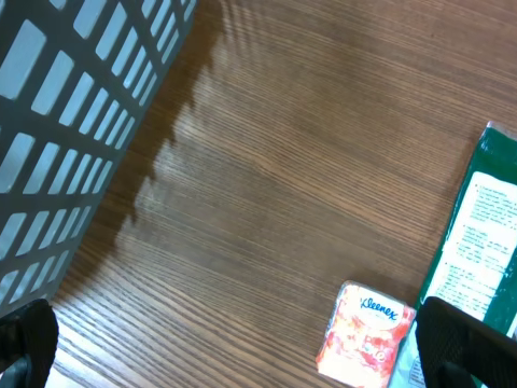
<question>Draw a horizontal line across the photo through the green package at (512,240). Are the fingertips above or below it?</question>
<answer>below</answer>
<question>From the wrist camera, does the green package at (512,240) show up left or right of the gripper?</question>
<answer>right</answer>
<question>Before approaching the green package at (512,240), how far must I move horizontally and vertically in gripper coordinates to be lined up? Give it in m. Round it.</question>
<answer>right by 0.22 metres, then down by 0.08 metres</answer>
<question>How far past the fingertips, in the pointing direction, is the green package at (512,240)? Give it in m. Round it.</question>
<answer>0.16 metres</answer>
